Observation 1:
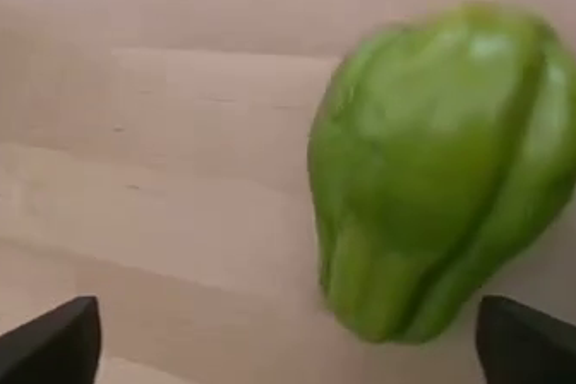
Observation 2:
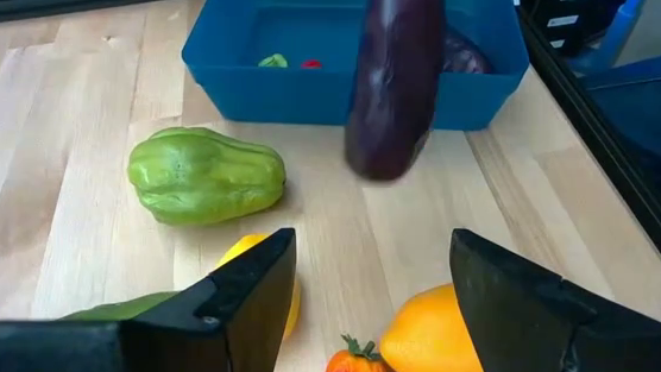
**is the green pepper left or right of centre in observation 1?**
Right

